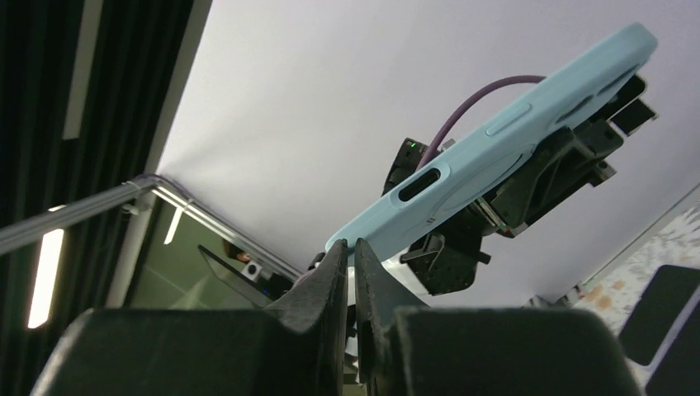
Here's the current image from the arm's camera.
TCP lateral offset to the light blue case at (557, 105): 8.1 cm right.
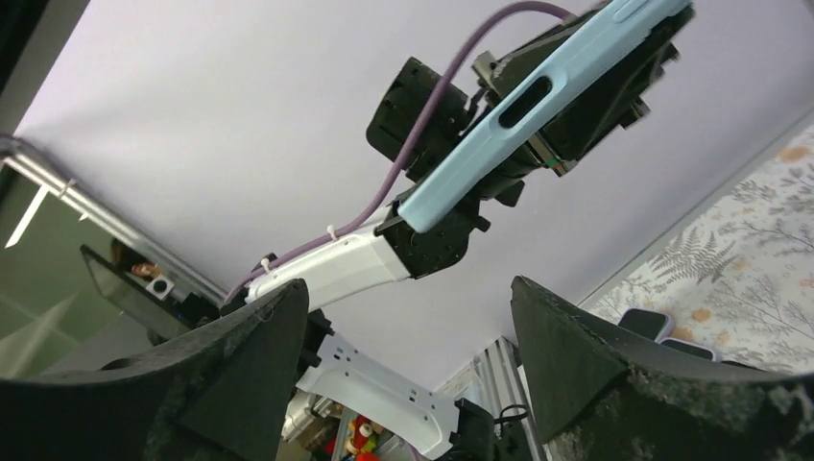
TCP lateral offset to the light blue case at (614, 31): 5.7 cm right.
